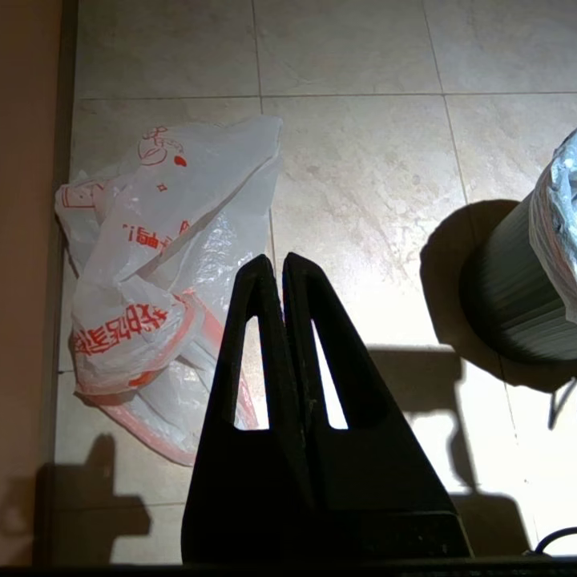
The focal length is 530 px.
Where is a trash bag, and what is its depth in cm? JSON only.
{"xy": [165, 223], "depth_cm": 55.8}
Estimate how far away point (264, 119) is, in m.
0.839
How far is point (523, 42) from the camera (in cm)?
103.7
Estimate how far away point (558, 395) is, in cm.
76.8
